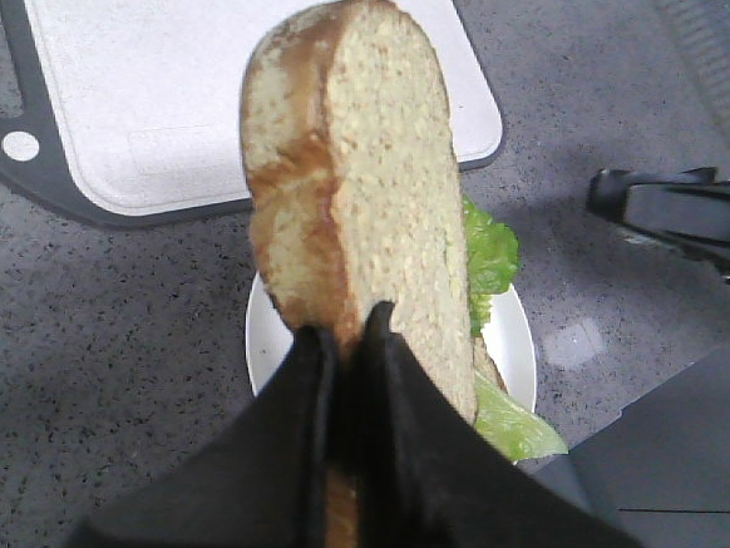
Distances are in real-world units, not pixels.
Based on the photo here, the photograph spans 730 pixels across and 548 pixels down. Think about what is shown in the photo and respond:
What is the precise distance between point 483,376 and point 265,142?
0.823 feet

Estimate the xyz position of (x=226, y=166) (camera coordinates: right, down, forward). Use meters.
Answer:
(-0.077, -0.060, 0.337)

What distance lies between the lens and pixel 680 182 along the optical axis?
301mm

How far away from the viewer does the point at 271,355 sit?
0.316 meters

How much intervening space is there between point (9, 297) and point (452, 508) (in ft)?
0.877

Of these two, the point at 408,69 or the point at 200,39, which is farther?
the point at 200,39

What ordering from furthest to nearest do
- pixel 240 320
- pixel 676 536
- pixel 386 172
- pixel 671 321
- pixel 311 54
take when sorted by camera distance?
pixel 676 536, pixel 671 321, pixel 240 320, pixel 386 172, pixel 311 54

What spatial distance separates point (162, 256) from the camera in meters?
0.312

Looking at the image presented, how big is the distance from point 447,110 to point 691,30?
2.071 feet

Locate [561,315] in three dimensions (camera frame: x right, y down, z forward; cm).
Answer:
(13.7, 2.8, 43.5)

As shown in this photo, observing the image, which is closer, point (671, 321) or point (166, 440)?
point (166, 440)

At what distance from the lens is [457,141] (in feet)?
1.413

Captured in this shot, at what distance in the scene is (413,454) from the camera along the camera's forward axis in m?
0.077

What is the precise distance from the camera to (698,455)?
1.181m

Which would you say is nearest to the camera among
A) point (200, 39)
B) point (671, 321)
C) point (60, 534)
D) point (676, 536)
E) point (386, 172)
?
point (386, 172)

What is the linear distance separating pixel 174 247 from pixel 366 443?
23.5cm

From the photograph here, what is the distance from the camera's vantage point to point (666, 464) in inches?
48.71

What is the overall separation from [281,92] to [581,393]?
36.6 cm

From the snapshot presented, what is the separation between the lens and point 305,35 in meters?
0.115

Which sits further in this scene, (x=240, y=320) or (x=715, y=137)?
(x=715, y=137)

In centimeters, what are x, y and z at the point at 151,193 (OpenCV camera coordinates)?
(-10.9, -4.1, 31.2)

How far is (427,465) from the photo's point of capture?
0.074 meters

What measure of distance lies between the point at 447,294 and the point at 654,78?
1.753 feet
